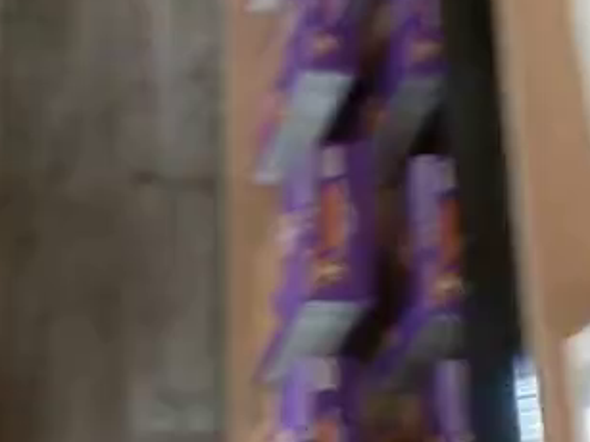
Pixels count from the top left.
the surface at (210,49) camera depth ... 50.7 inches.
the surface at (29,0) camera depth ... 50.0 inches.
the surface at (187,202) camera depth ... 47.1 inches.
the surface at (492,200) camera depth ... 17.1 inches.
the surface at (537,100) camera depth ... 16.6 inches.
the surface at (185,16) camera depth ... 51.2 inches.
